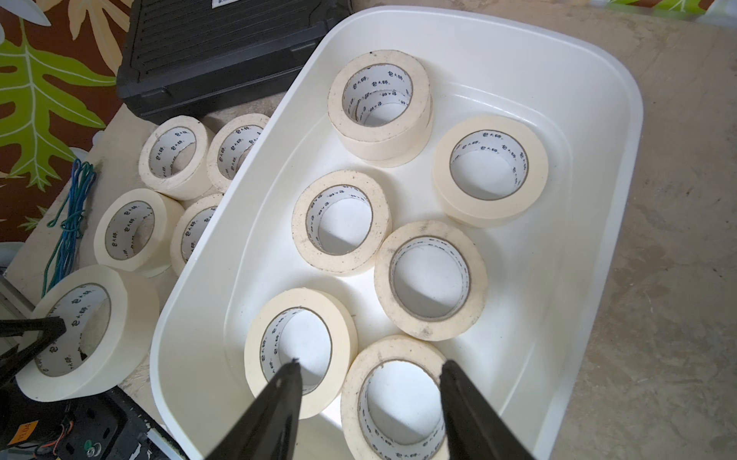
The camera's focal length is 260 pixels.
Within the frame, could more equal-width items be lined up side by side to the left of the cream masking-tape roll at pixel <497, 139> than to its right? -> yes
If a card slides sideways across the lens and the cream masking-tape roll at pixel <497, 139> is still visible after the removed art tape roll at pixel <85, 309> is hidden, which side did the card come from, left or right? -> left
